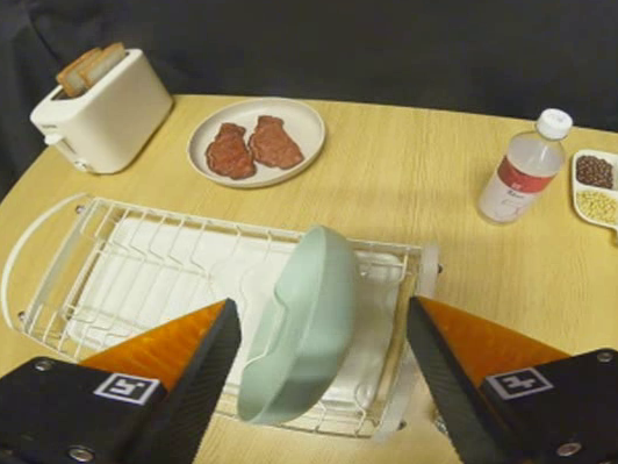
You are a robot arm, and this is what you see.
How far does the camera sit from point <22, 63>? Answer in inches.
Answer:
22.4 in
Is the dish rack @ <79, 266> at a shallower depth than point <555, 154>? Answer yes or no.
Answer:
No
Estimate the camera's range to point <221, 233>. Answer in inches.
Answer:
17.8 in
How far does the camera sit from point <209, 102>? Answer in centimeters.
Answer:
60.6 cm
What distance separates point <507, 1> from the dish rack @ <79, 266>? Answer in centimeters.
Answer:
71.9 cm
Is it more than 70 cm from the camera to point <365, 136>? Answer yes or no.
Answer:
No
